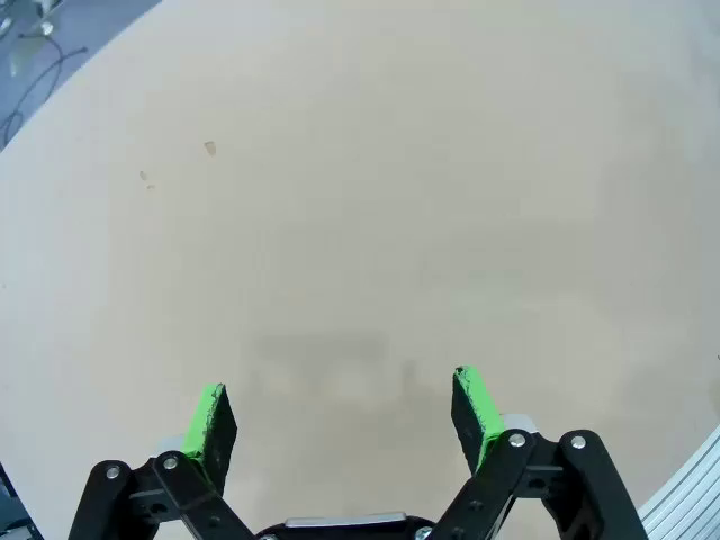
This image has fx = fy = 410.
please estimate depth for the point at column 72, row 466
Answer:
~26.0 cm
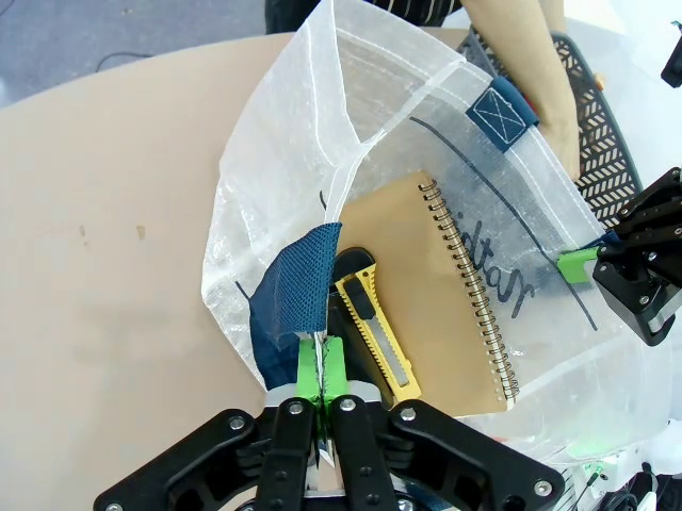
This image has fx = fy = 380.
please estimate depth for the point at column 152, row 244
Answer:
~31.9 cm
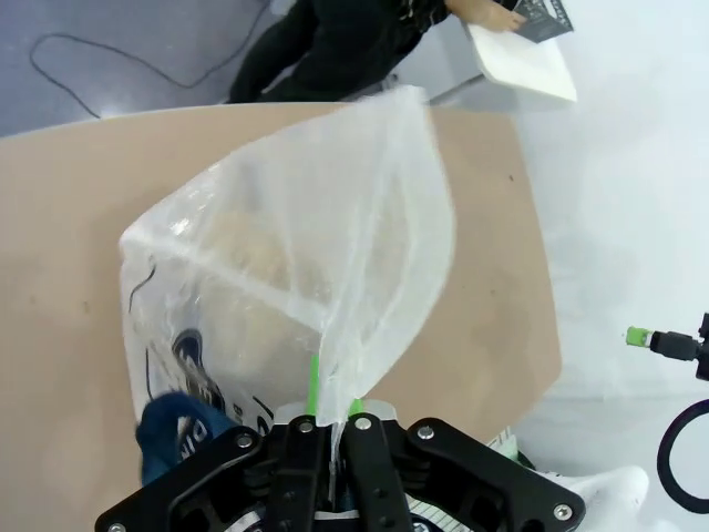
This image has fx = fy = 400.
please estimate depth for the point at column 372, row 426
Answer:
~11.1 cm
